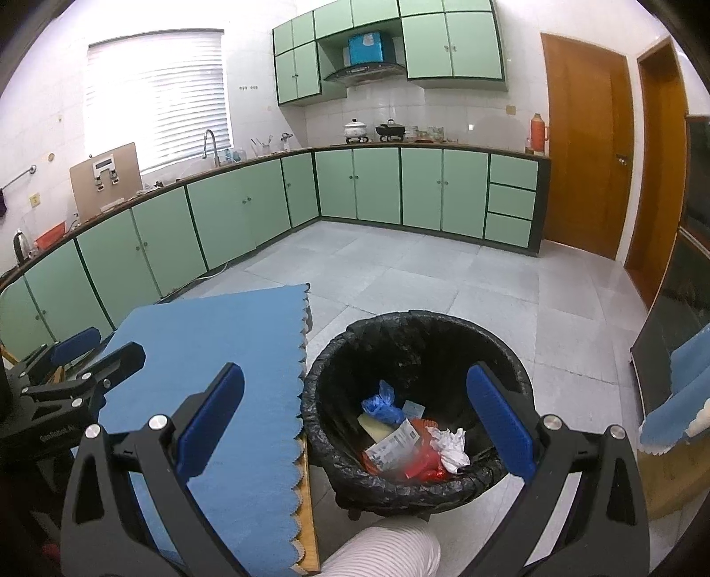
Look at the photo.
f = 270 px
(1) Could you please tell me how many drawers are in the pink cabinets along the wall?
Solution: The cabinets are actually green, and there is a stack of three drawers at the right end.
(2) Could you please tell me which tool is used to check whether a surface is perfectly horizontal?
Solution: A spirit level
(3) Along the camera's viewing axis, how much farther is point (144, 287) than the blue cloth located at (212, 345)?
Solution: roughly 0.92 m
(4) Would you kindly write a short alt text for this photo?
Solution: A gripper's view of a kitchen with a curved run of cabinets and a lined bin holding some rubbish.
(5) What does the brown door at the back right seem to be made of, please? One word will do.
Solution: Wood
(6) What is the distance between the camera and point (304, 426)?
Solution: roughly 0.31 m
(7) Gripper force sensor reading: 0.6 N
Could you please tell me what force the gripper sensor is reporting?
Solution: 0.6 N
